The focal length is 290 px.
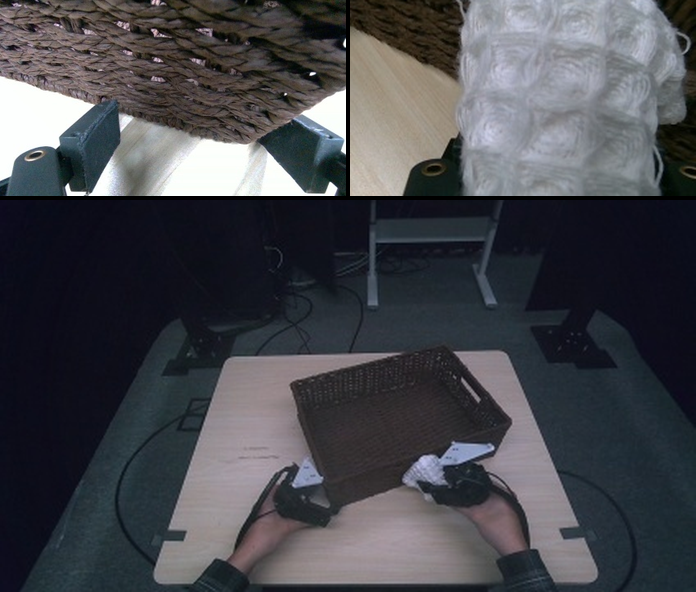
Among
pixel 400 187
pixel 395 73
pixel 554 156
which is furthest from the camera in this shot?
pixel 395 73

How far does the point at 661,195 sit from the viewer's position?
0.227 feet

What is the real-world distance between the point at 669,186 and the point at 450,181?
0.05 meters

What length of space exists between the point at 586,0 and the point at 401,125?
142mm

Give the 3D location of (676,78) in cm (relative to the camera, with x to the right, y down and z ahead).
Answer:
(3.9, -0.5, 7.4)

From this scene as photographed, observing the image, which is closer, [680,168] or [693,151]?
[680,168]

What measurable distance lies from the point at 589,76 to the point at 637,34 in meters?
0.02

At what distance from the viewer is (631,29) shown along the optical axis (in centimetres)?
6.8

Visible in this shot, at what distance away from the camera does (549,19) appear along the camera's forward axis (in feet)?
0.22

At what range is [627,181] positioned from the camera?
62mm

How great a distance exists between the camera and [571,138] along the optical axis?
0.06 metres

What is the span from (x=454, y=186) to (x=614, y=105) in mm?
42

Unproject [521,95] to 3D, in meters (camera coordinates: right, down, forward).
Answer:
(0.000, 0.000, 0.065)

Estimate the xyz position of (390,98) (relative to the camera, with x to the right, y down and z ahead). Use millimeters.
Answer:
(-83, 0, 179)

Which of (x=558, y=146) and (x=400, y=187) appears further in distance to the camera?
(x=400, y=187)

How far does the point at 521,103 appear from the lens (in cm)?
6.4

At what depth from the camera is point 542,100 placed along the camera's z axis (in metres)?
0.06

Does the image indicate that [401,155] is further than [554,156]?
Yes

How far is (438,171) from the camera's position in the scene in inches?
2.92

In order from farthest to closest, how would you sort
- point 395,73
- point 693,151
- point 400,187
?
point 395,73, point 400,187, point 693,151

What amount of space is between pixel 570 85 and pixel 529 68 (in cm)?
1.0

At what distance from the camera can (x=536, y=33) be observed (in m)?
0.07
